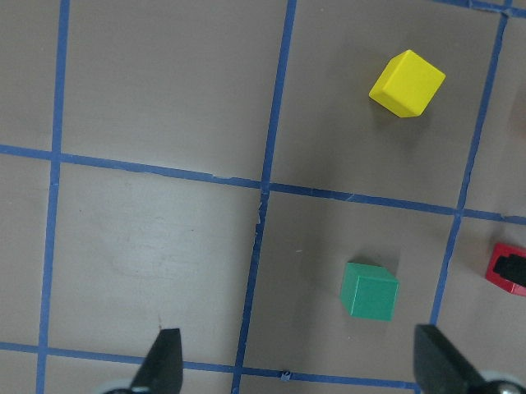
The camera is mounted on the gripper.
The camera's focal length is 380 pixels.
Q1. Need depth of the red block from the camera.
1. 128 centimeters
2. 78 centimeters
3. 47 centimeters
4. 211 centimeters
A1. 3.

Q2. Estimate how far the red block sits to the left or right of the gripper tips.
1. right by 28 centimeters
2. left by 28 centimeters
A2. 1.

